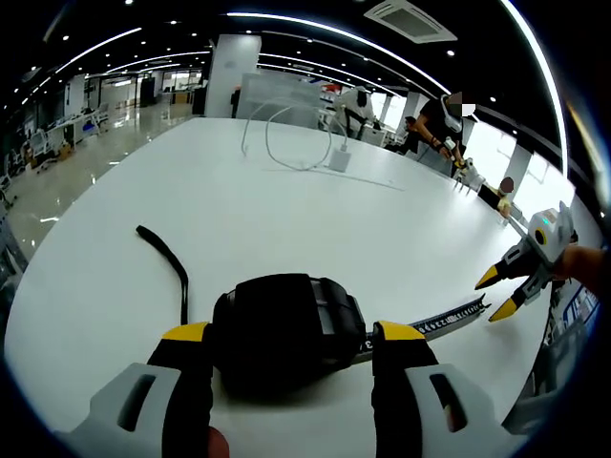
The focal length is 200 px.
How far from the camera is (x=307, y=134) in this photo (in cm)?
83.1

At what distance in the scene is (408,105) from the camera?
15.418ft

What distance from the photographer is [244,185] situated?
1.098 feet

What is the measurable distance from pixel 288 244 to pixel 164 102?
6.144 metres

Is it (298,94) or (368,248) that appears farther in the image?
(298,94)

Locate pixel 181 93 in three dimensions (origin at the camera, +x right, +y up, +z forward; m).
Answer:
(-3.256, 3.782, 3.819)

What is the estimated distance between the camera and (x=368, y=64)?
159.15 inches

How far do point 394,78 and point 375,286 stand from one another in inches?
276.95

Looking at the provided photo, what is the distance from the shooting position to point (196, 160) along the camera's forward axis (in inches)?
15.11

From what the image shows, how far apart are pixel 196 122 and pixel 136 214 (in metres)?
0.720

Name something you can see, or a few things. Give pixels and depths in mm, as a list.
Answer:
- case (287, 329): 76 mm

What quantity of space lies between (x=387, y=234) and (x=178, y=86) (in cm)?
628.1

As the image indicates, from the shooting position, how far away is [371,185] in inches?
19.19

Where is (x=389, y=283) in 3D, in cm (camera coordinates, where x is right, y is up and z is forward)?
(10.8, -6.3, 22.7)

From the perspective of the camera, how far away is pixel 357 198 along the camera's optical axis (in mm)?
394

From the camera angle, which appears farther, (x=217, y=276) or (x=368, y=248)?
(x=368, y=248)

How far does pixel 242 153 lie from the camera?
462 mm

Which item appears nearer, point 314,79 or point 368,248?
point 368,248
